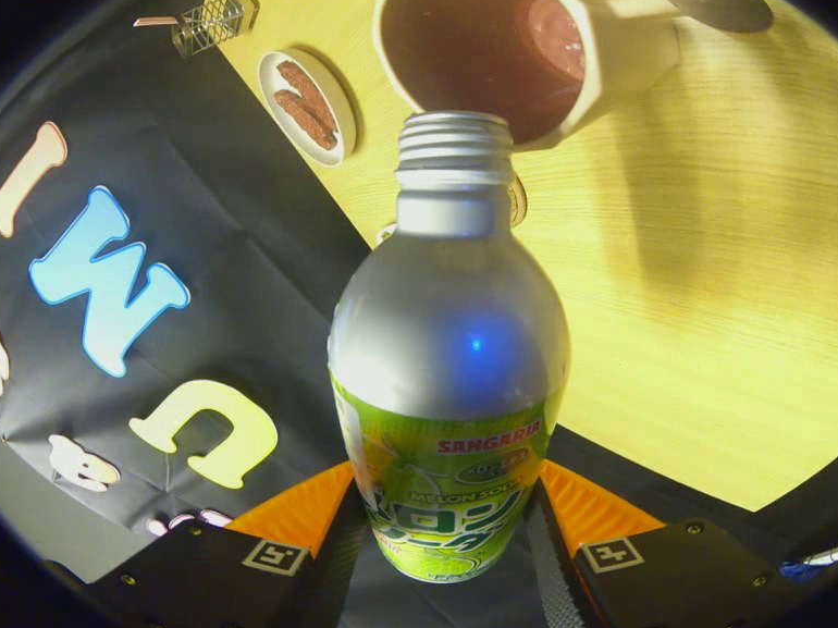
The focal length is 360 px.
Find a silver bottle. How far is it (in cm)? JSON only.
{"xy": [448, 333], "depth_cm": 7.2}
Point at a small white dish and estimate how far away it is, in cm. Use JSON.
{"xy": [269, 77], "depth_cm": 29.5}
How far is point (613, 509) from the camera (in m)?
0.093
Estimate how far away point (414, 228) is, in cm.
8.1
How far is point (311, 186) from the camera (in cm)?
60.2
